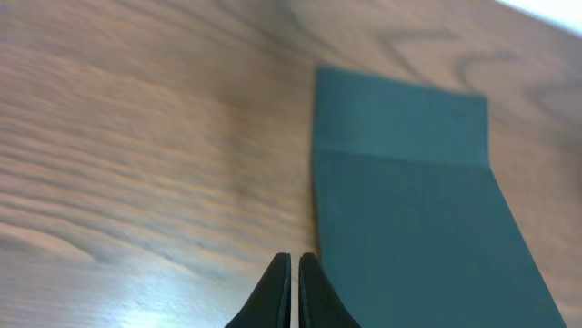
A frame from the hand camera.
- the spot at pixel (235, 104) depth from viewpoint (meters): 0.252
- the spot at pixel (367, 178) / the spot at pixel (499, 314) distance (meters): 0.138
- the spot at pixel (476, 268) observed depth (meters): 0.222
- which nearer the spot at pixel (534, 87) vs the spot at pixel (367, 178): spot at pixel (367, 178)
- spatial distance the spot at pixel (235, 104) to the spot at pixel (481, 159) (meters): 0.259
